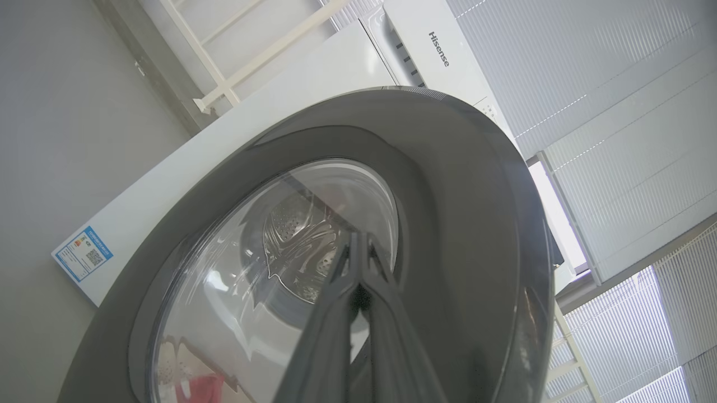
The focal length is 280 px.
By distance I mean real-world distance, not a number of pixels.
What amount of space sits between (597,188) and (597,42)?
27.75 inches

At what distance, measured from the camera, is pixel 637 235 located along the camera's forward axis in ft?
4.701

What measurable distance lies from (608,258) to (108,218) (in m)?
2.073

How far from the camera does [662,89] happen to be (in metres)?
1.256

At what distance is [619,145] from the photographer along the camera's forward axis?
1323mm

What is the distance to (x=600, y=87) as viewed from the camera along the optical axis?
1261 millimetres

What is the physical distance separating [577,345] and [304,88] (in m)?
2.050

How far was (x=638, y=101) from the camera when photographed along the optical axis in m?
1.271

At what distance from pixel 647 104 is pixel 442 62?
62.29 inches

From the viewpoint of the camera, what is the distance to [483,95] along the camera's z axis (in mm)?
404

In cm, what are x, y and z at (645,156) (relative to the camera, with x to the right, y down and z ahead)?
(145.2, -20.5, 133.3)

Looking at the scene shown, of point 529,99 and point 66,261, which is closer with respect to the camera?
point 66,261

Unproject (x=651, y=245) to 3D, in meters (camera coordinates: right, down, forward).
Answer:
(1.611, 0.270, 1.442)

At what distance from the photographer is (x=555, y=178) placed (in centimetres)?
136.8

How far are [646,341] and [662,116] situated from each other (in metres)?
1.316

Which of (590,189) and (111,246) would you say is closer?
(111,246)

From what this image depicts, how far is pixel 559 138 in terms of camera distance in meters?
1.320

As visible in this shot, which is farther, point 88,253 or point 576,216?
point 576,216

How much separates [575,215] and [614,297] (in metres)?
0.579

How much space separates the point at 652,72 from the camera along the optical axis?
124.2 cm

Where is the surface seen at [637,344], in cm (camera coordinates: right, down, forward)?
(166.8, 89.0, 155.7)
